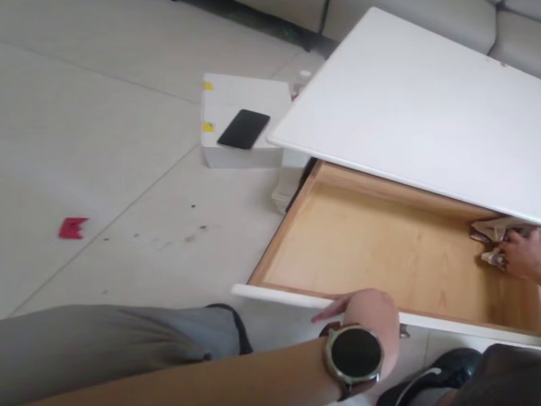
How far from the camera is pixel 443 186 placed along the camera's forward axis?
50.0 centimetres

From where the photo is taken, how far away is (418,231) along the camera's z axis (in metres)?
0.546

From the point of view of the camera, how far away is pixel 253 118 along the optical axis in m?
0.806

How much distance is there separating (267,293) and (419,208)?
1.190 ft

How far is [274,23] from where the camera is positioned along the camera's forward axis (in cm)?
118.5

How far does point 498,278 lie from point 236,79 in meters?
0.966

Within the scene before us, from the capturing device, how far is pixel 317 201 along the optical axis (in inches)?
22.58

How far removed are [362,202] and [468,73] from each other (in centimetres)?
52.6

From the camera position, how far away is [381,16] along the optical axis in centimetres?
64.4

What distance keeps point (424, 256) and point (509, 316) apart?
237 mm

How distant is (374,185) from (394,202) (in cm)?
6.6

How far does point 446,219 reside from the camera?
1.776 ft

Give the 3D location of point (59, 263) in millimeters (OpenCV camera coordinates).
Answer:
(-384, 155, 797)

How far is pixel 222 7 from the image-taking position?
3.926 feet

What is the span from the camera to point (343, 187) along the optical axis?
57.0cm

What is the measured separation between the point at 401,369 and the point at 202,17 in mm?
1613

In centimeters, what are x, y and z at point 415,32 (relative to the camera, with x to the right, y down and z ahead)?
(34.5, -58.2, 63.2)

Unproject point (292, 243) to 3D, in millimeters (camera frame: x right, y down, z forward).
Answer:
(39, 96, 550)
